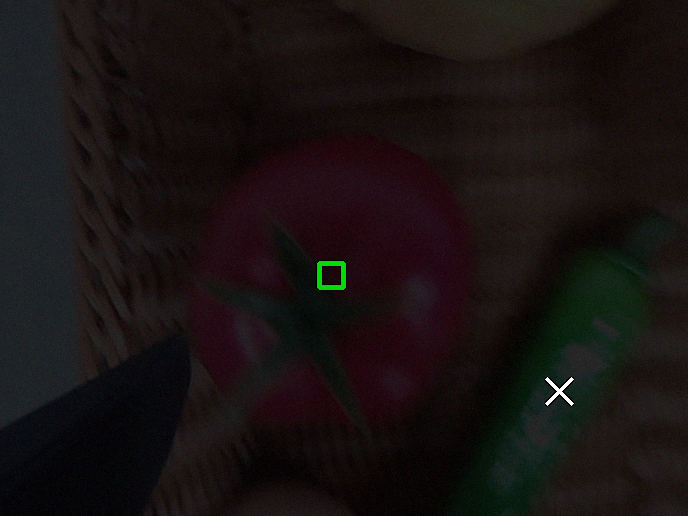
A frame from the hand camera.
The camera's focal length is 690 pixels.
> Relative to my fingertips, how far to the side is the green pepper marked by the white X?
right 3.4 centimeters
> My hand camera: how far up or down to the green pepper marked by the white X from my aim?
down 6.6 centimeters
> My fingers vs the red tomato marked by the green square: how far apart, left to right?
left 3.1 centimeters
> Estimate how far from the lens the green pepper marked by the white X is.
21.7 centimeters
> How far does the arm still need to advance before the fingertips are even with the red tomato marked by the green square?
5.2 centimeters
